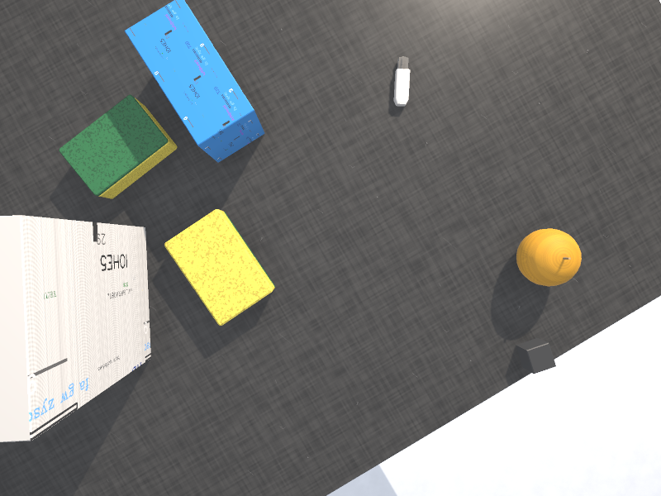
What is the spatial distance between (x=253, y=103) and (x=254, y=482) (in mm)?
463

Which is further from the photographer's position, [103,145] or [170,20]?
[103,145]

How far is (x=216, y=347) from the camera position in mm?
500

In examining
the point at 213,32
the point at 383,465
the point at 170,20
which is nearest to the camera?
the point at 170,20

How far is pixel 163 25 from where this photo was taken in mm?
408

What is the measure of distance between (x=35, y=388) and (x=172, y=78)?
0.976ft

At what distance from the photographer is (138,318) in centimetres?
46.5

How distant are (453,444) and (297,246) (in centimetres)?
118.7

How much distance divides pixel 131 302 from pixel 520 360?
0.47 m

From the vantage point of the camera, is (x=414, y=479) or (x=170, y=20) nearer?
(x=170, y=20)

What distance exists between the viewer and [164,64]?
16.06 inches

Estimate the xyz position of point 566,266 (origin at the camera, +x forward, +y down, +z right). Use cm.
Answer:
(45.2, 2.1, 26.0)

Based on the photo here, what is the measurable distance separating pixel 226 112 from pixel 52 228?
0.619 feet

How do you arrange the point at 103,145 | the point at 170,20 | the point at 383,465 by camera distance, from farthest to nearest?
the point at 383,465
the point at 103,145
the point at 170,20

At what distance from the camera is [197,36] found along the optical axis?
1.342ft

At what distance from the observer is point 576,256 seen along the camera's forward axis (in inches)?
17.87

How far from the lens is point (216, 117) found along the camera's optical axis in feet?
1.35

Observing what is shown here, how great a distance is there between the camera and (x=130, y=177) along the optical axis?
474mm

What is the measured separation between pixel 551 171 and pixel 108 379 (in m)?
0.55

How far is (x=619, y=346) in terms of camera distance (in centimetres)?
139.5

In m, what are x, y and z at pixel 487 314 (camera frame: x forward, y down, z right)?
(0.512, 0.083, 0.197)

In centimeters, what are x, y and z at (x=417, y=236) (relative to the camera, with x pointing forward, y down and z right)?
(50.7, -1.4, 10.8)
